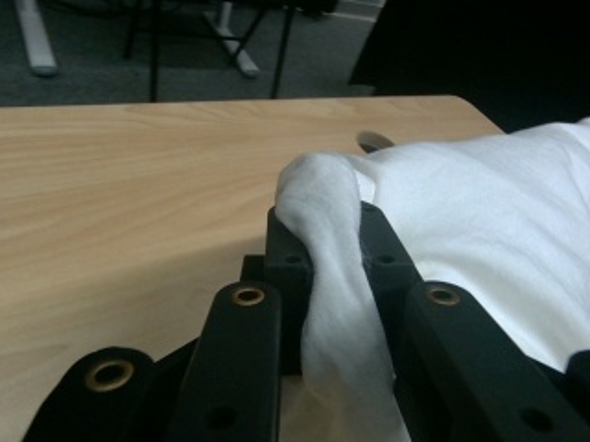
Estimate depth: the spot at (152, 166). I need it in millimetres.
About 296 millimetres.
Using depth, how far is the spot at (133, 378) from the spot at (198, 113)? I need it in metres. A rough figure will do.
Straight line: 0.33 metres.
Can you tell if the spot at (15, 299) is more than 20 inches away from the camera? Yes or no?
no
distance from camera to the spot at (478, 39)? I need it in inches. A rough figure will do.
Its depth is about 42 inches.
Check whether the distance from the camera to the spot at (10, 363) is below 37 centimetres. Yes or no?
yes
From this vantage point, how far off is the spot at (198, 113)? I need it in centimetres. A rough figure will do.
About 36 centimetres from the camera.
